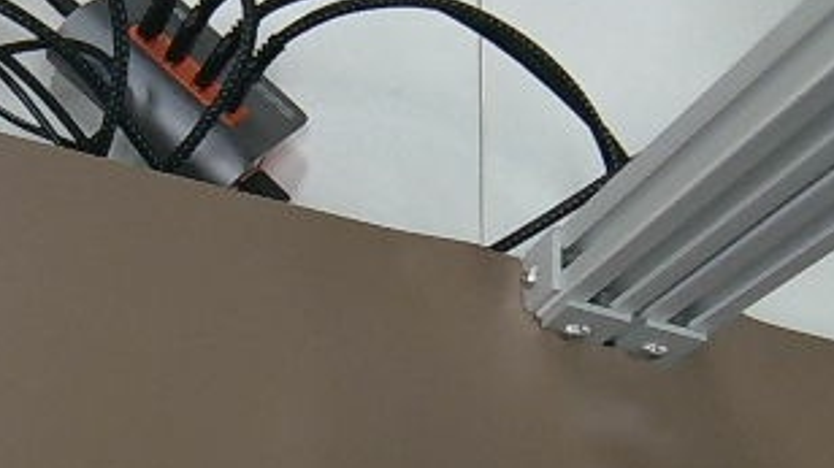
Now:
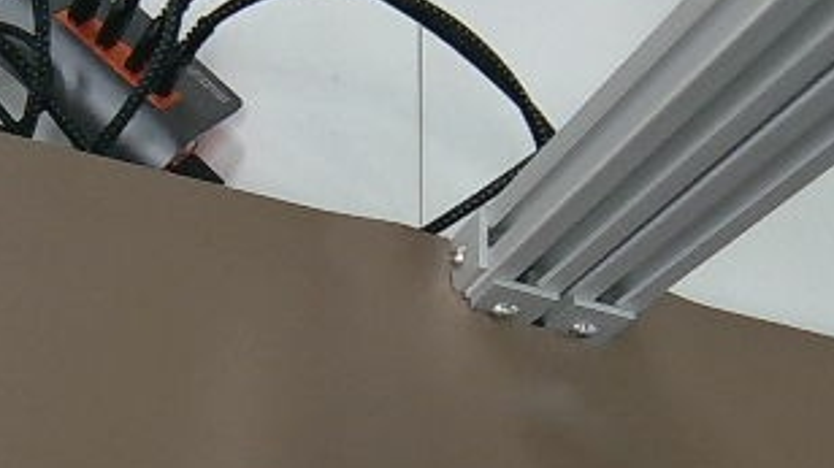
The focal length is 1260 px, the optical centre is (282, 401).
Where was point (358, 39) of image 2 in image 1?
[423, 54]
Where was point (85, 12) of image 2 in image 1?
[154, 28]
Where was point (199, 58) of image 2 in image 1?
[267, 74]
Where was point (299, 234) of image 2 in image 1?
[372, 254]
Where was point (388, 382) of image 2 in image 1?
[461, 403]
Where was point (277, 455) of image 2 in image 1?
out of view
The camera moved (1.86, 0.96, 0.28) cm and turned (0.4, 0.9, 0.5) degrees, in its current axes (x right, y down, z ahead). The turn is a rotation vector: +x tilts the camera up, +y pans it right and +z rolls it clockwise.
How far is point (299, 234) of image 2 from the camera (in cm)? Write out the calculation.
In image 1: (372, 254)
Lens distortion: small
Corrected for the turn = (372, 254) rotated by (-0.4, -0.9, -0.5) degrees = (351, 262)
Parallax in x = 351 - 299 = 52 px
Pixels from centre = 351 - 282 = 69 px
Depth = (focal length × move right - pixels from centre × move ahead) / parallax = (1260 × 1.86 - 69 × 0.28) / 52 = (2343.6 - 19.32) / 52 = 2324.28 / 52 = 44.7 cm
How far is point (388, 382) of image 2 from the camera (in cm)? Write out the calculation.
In image 1: (461, 403)
Lens distortion: small
Corrected for the turn = (461, 403) rotated by (-0.4, -0.9, -0.5) degrees = (441, 410)
Parallax in x = 441 - 388 = 53 px
Pixels from centre = 441 - 282 = 159 px
Depth = (focal length × move right - pixels from centre × move ahead) / parallax = (1260 × 1.86 - 159 × 0.28) / 53 = (2343.6 - 44.52) / 53 = 2299.08 / 53 = 43.4 cm
